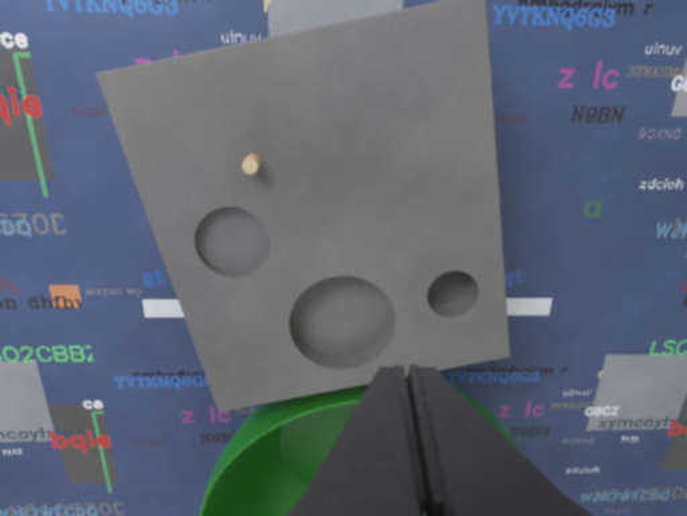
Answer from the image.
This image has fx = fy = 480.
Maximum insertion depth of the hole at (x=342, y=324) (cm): 0.9 centimeters
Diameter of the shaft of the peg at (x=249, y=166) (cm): 0.4 centimeters
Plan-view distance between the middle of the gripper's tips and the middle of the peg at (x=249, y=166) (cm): 4.0 centimeters
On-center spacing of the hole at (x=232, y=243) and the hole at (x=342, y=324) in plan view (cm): 4.7 centimeters
